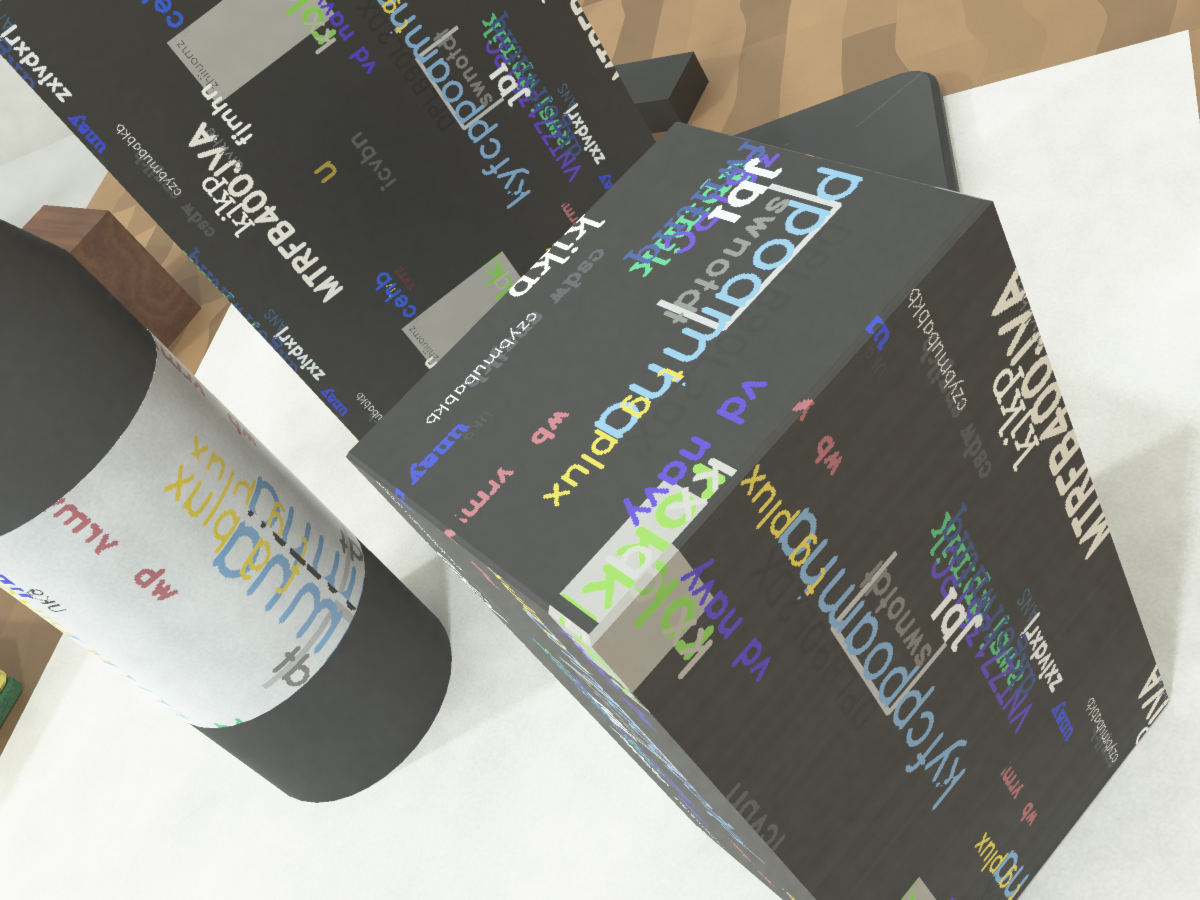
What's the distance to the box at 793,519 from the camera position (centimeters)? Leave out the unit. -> 16.2
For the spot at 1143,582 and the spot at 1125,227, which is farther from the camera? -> spot at 1125,227
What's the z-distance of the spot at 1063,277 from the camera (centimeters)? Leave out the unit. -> 32.7
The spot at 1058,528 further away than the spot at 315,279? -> no
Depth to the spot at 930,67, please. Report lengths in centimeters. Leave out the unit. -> 40.8
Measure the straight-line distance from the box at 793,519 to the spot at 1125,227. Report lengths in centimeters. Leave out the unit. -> 20.7
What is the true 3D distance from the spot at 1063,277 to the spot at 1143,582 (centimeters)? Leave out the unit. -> 9.3
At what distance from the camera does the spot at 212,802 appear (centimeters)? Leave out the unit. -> 35.0
